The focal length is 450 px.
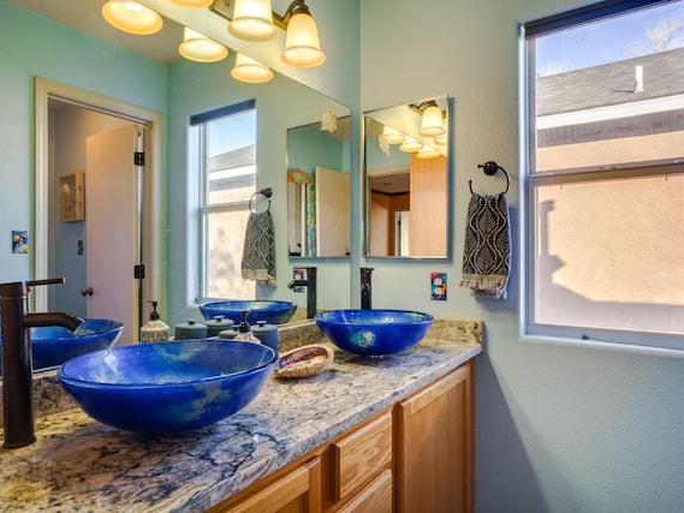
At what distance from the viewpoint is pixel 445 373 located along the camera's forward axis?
161 centimetres

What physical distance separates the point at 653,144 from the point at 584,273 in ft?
1.79

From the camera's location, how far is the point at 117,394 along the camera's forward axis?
791mm

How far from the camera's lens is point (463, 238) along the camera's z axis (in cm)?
198

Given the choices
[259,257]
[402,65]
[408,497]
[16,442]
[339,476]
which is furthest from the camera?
[402,65]

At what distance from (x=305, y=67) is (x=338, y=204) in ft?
2.11

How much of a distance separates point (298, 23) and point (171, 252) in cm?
102

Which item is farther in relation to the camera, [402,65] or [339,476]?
[402,65]

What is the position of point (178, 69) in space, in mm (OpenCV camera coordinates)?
(-533, -612, 1468)

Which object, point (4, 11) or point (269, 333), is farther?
point (269, 333)

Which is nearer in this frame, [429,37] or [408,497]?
[408,497]

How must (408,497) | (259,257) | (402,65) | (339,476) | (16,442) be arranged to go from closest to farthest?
(16,442)
(339,476)
(408,497)
(259,257)
(402,65)

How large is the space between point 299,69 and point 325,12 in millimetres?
340

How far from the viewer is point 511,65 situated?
187cm

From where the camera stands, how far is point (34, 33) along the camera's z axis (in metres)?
1.11

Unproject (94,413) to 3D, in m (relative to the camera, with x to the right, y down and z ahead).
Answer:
(-0.46, 0.29, 0.83)

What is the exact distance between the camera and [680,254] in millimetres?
1643

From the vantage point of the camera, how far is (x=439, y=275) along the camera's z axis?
6.68 ft

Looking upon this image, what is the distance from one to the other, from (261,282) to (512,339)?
1.06 m

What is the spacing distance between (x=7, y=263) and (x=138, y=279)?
1.18 ft

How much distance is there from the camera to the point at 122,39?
1.31 metres

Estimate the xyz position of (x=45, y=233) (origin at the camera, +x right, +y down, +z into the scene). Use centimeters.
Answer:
(-75, -6, 114)

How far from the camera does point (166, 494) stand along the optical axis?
703 mm
